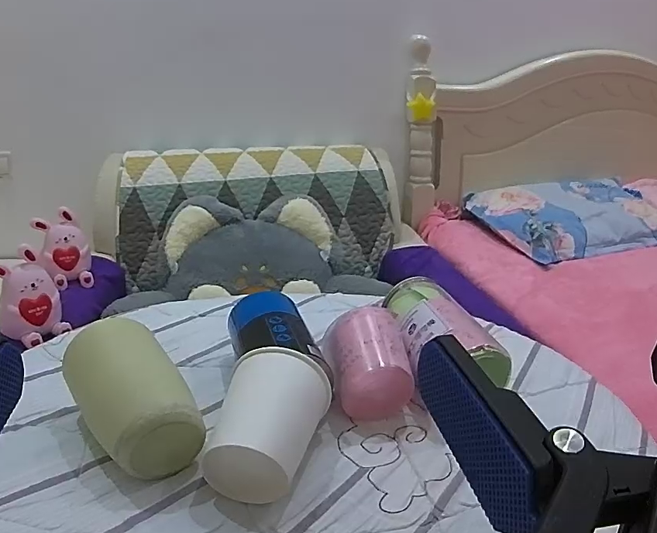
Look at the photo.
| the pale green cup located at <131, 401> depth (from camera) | 26 cm |
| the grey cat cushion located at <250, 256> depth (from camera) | 98 cm |
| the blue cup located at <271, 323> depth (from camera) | 37 cm |
